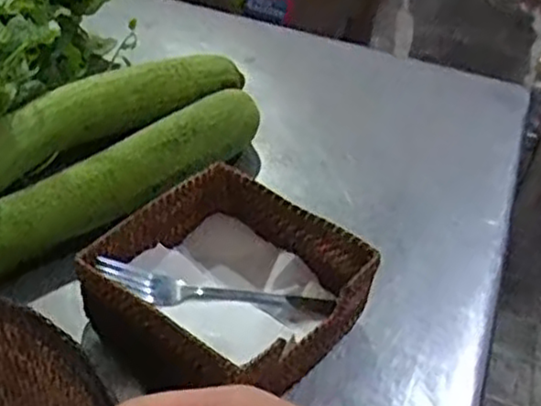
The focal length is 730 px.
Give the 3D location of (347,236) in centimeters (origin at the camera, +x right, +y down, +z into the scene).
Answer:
(5.5, 2.4, 52.9)

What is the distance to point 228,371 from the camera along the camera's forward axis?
428 mm

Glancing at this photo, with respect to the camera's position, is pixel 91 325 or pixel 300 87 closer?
pixel 91 325

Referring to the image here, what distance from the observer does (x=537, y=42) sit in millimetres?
2157

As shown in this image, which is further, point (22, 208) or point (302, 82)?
point (302, 82)

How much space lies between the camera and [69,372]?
426mm

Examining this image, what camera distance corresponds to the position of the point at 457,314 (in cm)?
57.9

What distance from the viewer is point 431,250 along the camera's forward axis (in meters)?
0.62

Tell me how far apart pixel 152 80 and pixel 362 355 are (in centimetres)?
32.4

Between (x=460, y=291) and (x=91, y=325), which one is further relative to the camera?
(x=460, y=291)

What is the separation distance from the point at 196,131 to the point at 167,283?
16.2 centimetres

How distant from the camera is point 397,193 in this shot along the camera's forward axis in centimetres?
68.8

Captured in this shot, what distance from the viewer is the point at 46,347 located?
43.7 centimetres

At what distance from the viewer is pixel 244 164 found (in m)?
0.70

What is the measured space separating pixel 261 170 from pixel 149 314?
277mm

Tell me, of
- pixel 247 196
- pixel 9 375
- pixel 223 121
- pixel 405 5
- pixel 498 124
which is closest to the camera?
pixel 9 375

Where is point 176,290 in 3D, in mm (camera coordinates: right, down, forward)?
(-67, 63, 517)

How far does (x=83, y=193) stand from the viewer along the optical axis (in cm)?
57.2

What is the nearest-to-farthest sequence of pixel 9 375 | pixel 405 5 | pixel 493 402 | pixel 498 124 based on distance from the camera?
pixel 9 375
pixel 498 124
pixel 493 402
pixel 405 5

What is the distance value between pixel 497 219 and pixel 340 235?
0.21 meters

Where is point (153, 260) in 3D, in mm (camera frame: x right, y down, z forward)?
(-88, 43, 542)

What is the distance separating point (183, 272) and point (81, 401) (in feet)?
0.46

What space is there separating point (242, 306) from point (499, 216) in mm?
285
